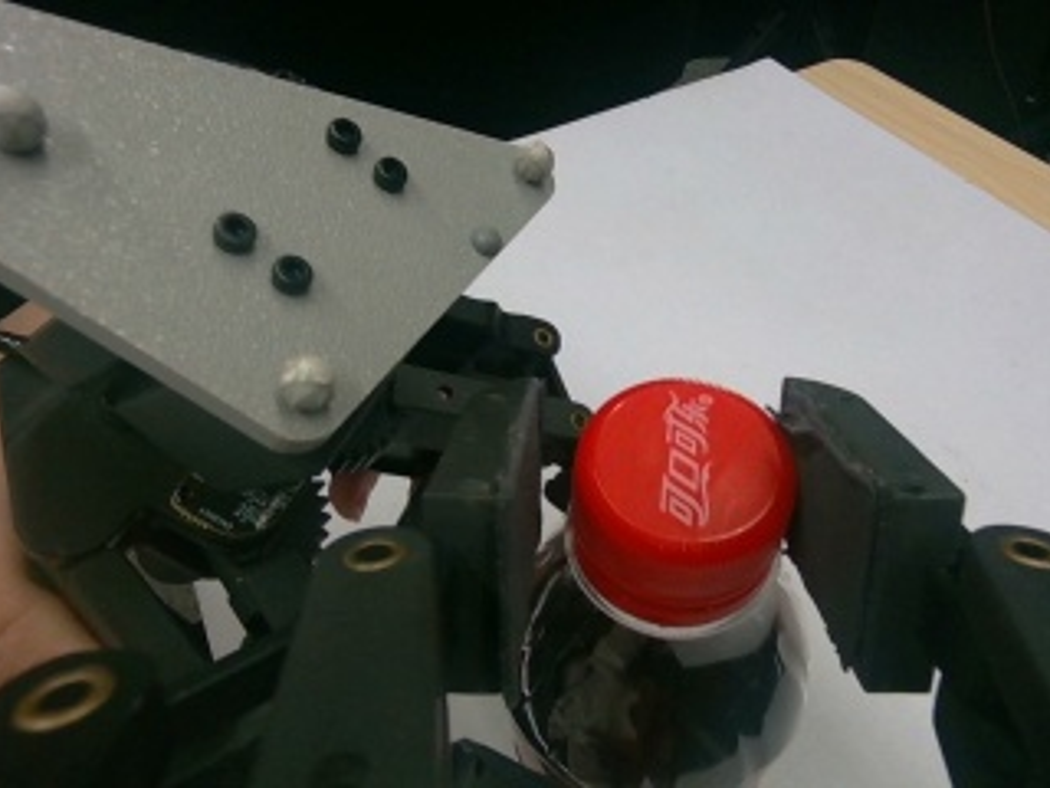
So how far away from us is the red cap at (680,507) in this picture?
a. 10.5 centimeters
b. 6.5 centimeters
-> a.
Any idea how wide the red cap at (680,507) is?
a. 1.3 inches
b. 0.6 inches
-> a.
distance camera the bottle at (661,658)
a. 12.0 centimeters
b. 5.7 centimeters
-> a.
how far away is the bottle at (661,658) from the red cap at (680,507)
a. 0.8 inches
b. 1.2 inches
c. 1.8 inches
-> b.
